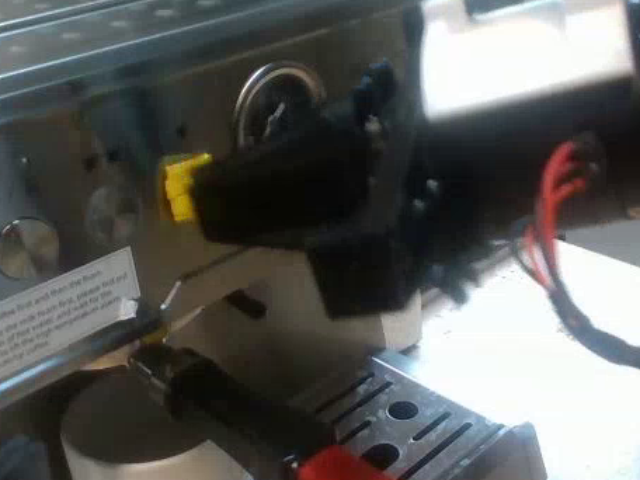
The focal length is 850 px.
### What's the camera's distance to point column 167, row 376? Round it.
Judging by eye, point column 167, row 376 is 32 cm from the camera.

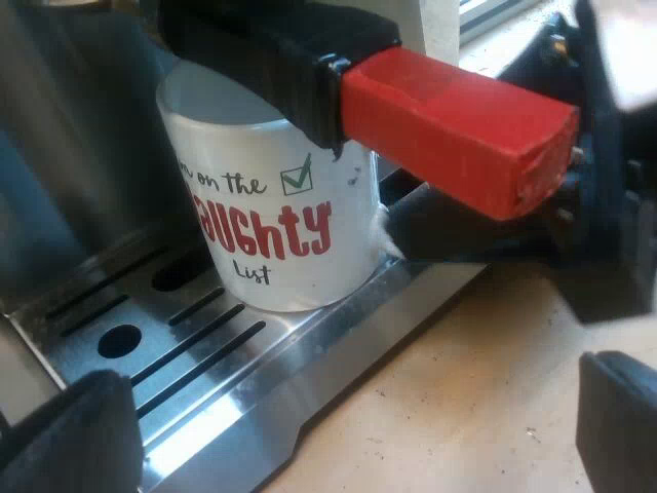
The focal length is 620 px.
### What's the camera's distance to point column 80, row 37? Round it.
Judging by eye, point column 80, row 37 is 26 cm from the camera.

